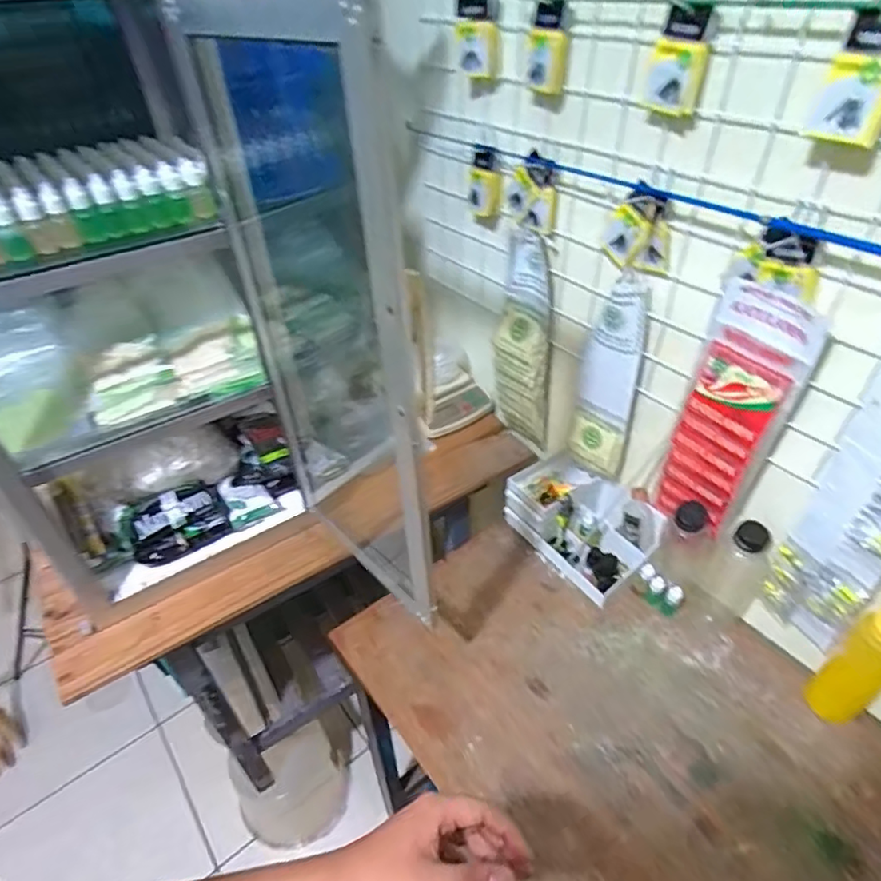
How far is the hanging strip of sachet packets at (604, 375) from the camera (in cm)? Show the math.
Endpoints: (631, 270), (592, 471)
Real size: about 29.8 cm
Apparent size = sqrt((631 - 592)^2 + (471 - 270)^2) = 205 px
Focal length: about 570 px
Depth = focal length * real size / apparent size = 570 * 29.8 / 205 = 82.9 cm
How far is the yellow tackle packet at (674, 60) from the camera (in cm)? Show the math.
Endpoints: (690, 4), (668, 116)
Real size: about 11.4 cm
Apparent size = sqrt((690 - 668)^2 + (116 - 4)^2) = 114 px
Depth = focal length * real size / apparent size = 570 * 11.4 / 114 = 57.0 cm
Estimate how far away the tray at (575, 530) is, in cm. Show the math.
Endpoints: (523, 469), (642, 570)
Real size: about 25.3 cm
Apparent size = sqrt((642 - 523)^2 + (570 - 469)^2) = 156 px
Depth = focal length * real size / apparent size = 570 * 25.3 / 156 = 92.4 cm
